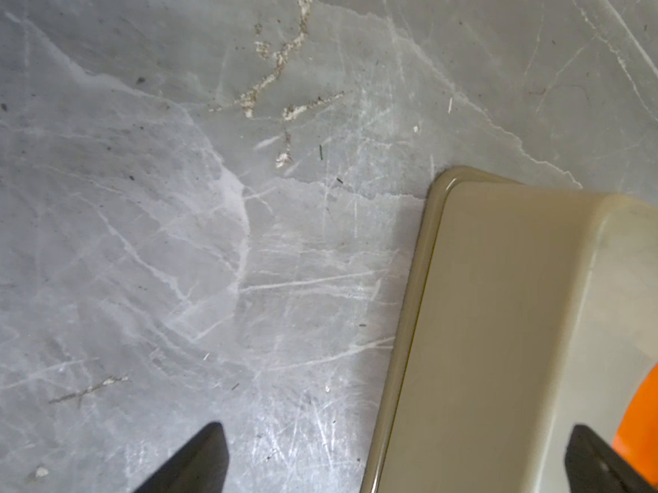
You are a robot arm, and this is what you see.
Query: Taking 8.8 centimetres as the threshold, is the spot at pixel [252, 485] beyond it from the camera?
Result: Yes
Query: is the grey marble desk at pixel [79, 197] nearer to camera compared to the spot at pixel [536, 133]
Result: Yes
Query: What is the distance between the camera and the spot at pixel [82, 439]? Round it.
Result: 18 centimetres
